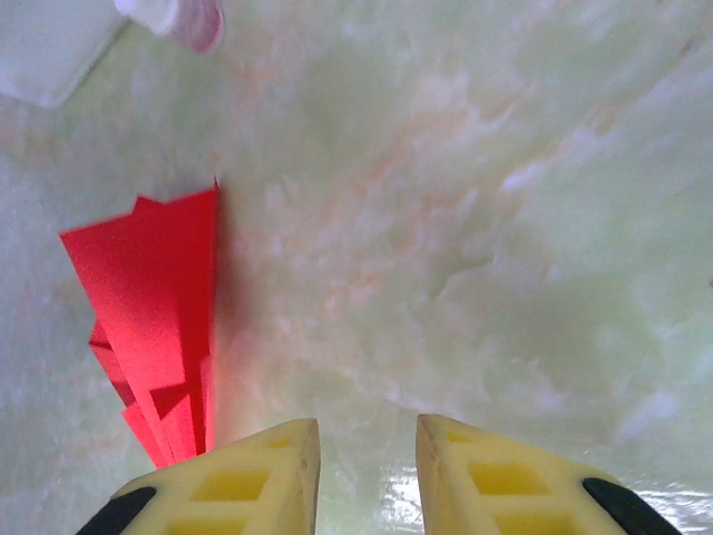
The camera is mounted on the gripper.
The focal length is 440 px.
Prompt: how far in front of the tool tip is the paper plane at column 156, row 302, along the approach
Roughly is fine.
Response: About 12cm.

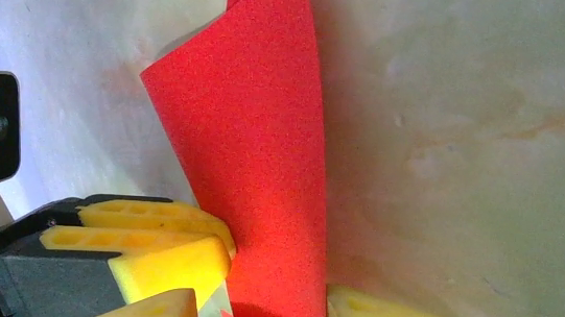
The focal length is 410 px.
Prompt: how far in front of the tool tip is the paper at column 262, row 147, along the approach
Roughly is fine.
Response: About 4cm.

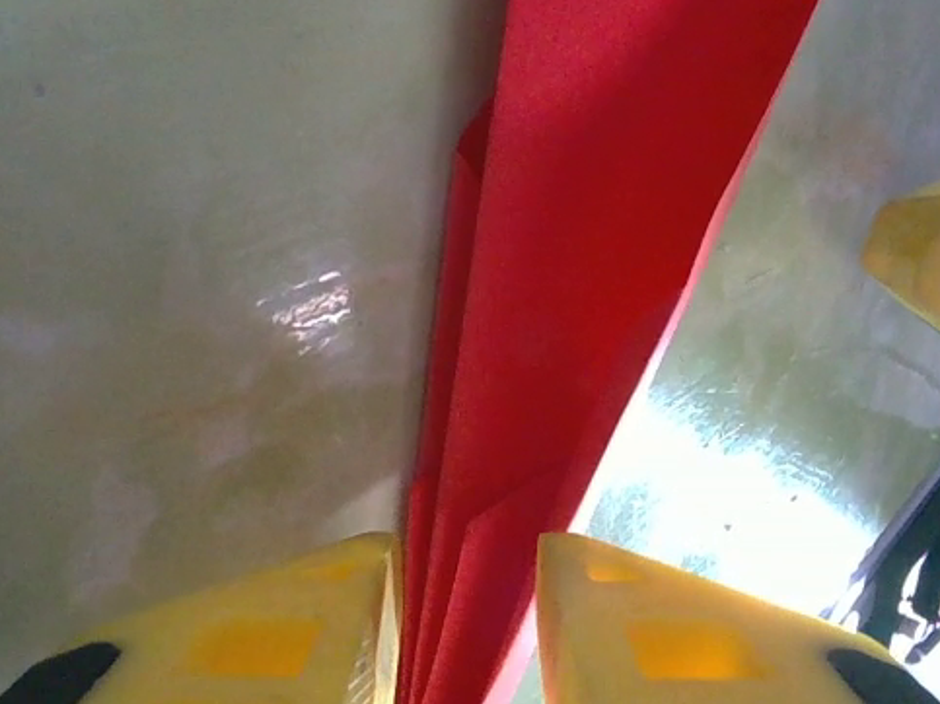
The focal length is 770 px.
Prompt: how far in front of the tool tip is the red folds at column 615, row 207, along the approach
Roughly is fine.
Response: About 4cm.

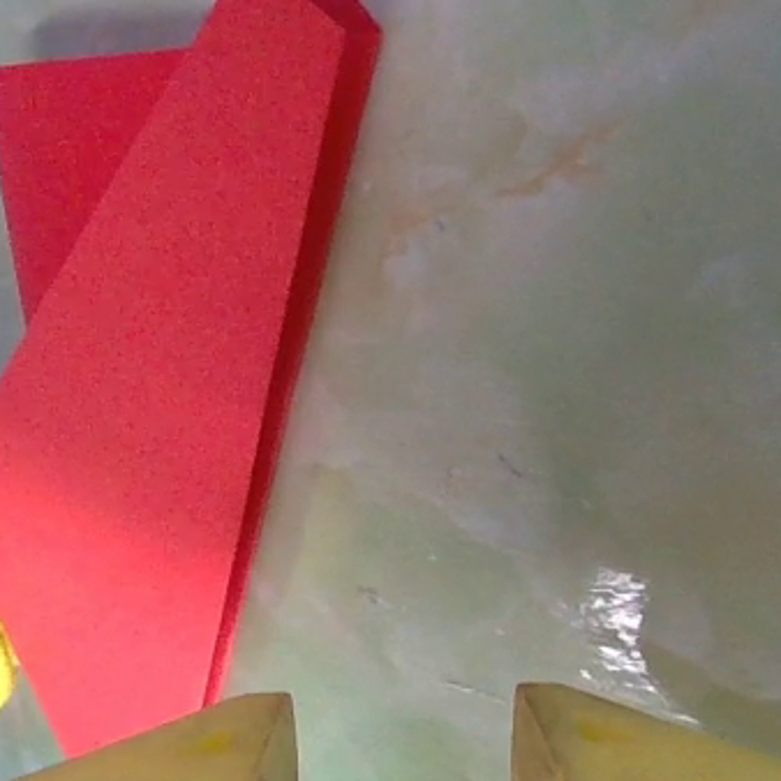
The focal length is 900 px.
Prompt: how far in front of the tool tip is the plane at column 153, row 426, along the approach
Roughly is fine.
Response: About 5cm.

